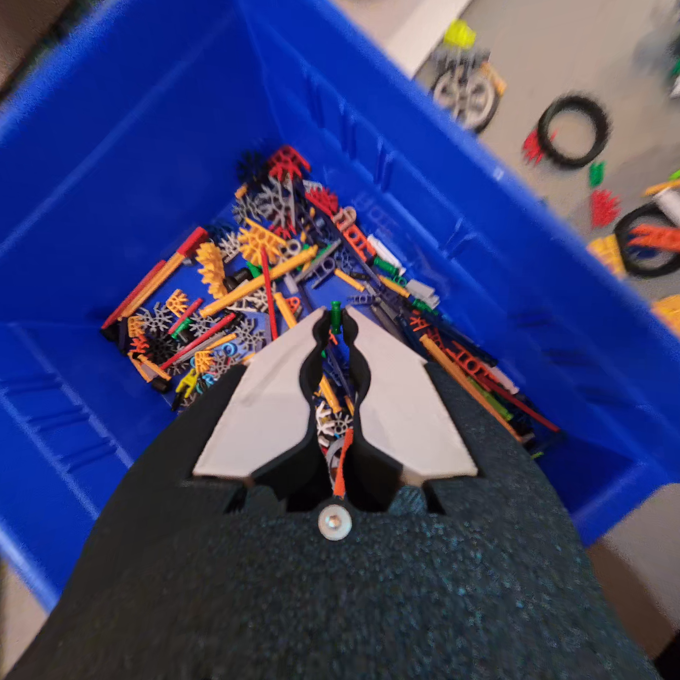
Input: What is the Euclidean distance between the spot at <463, 301> and the blue bin located at <404, 154> in centimetres?
Output: Around 8.1 centimetres.
Input: What is the Euclidean distance between the spot at <92, 48> and the spot at <216, 122> in centimetres?
Output: Around 5.6 centimetres.
Input: What is the Euclidean distance between the spot at <329, 295> and the spot at <349, 645> in centimetres?
Output: Around 17.2 centimetres.
Input: What is the Euclidean distance between the spot at <0, 422> and the spot at <210, 180> in centimetres?
Output: Around 15.9 centimetres.
Input: Camera-to-blue bin located at <404, 154> range in centimetres?
Output: Around 11.4 centimetres.
Input: What's the distance from my viewpoint to the spot at <329, 295> in centimetres?
Output: Around 19.5 centimetres.
Input: How far is the spot at <463, 301> from me, looking through this camera in centimetres?
Output: Around 15.9 centimetres.
